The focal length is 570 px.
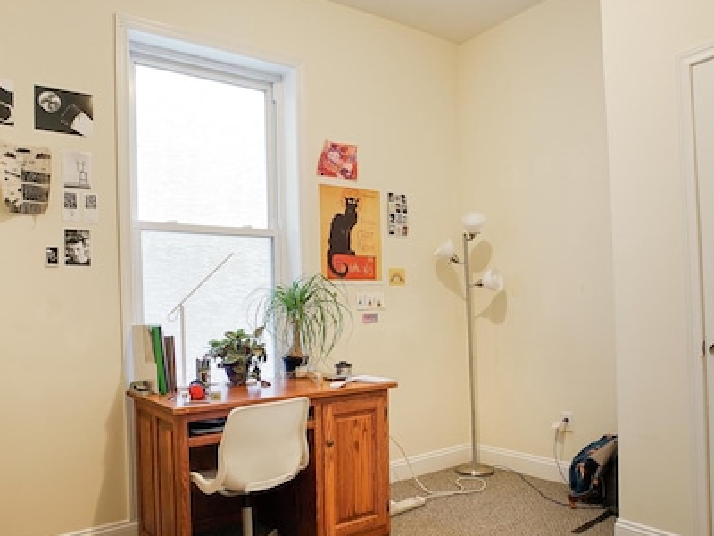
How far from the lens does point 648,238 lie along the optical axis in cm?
257

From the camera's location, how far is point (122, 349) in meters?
2.65

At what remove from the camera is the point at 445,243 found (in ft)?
12.6

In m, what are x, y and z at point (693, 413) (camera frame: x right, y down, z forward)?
(1.37, 0.60, 2.40)

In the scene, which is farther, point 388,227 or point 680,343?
point 388,227

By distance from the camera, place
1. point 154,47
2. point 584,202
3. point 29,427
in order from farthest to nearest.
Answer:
point 584,202 → point 154,47 → point 29,427

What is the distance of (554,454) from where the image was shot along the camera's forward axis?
11.7 feet

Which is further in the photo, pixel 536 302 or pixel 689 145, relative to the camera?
pixel 536 302

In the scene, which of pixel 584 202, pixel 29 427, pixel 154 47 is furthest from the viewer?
pixel 584 202

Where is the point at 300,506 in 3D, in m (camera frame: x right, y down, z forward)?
(-0.27, 1.13, 2.63)

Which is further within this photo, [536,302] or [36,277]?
[536,302]

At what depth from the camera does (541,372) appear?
12.1 feet

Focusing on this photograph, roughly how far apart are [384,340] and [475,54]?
2.14 m

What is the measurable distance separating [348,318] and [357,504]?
3.80ft

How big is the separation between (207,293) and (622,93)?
226 cm

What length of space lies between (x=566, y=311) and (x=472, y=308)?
682mm

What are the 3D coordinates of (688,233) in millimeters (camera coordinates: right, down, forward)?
(1360, -140, 2449)

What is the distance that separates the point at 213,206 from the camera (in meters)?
3.15

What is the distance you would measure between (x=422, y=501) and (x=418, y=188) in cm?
200

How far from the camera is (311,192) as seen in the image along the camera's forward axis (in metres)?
3.35

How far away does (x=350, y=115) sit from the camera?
3604 mm

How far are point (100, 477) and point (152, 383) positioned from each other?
1.62 ft

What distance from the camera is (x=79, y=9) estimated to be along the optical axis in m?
2.63
